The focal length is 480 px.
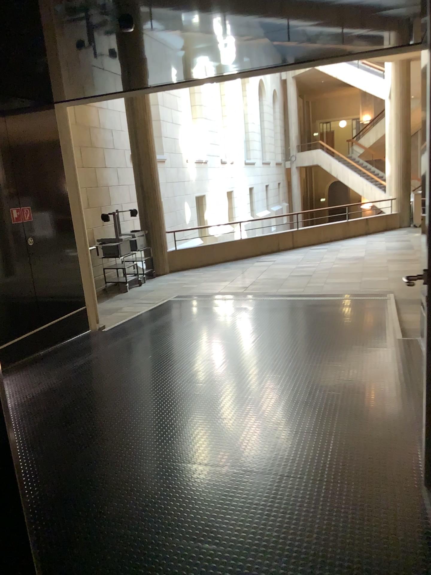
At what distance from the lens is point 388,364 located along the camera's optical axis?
4.02 meters

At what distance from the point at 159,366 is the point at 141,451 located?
148cm

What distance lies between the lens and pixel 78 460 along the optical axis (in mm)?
2852

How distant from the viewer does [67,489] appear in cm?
256

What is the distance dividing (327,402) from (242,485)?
121cm

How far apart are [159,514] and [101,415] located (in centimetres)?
133

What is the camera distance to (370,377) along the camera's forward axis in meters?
3.81

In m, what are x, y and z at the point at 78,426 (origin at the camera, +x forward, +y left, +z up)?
(3.33, 0.95, -1.01)

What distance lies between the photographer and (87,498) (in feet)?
8.10

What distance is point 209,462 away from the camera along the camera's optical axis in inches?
109

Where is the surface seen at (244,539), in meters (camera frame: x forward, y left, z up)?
(2.11, -0.13, -1.14)

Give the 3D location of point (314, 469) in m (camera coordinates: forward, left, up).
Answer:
(2.62, -0.55, -1.03)

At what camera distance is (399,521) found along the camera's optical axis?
2156mm

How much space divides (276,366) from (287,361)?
132 millimetres

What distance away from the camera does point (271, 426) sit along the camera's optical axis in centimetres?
320

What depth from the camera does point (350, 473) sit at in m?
2.55

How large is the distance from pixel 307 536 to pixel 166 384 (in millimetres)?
2161
